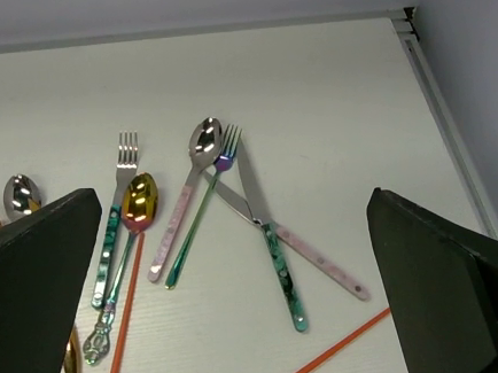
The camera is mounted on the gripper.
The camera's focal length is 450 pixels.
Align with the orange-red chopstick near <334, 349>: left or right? right
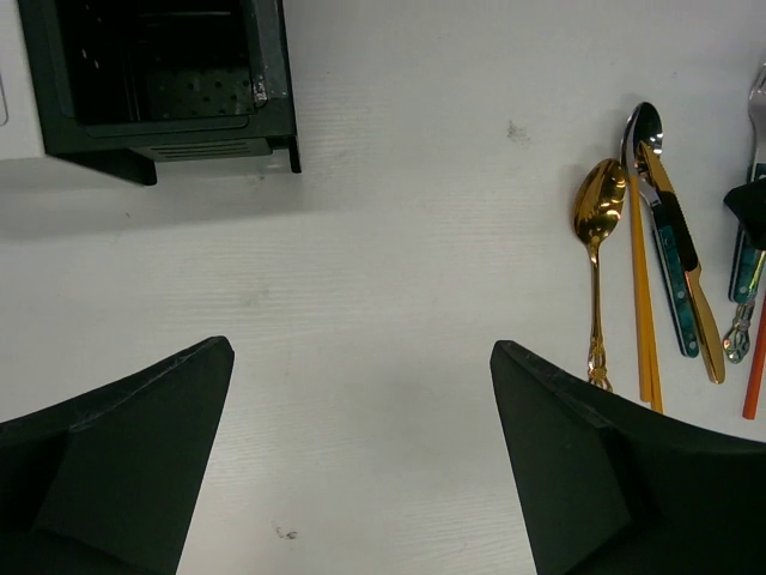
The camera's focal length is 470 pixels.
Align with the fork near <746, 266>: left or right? right
